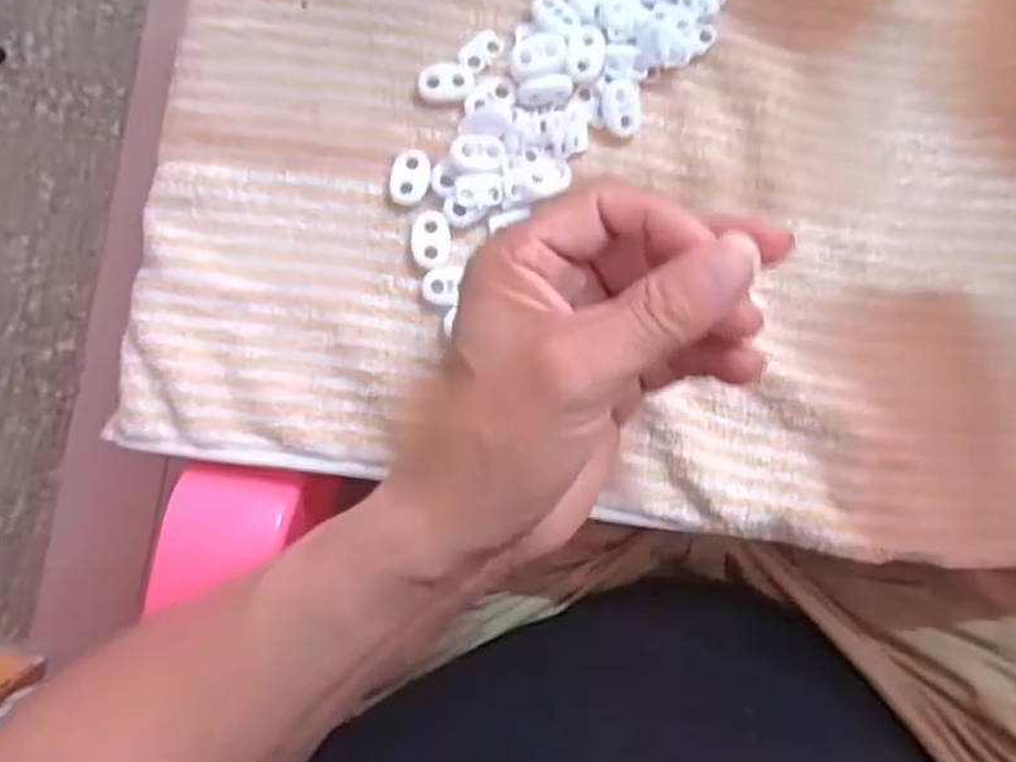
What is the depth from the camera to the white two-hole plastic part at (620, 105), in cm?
32.0
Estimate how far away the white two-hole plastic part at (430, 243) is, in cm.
31.4
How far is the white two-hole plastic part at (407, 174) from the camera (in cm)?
31.6
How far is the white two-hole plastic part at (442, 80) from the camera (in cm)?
32.0
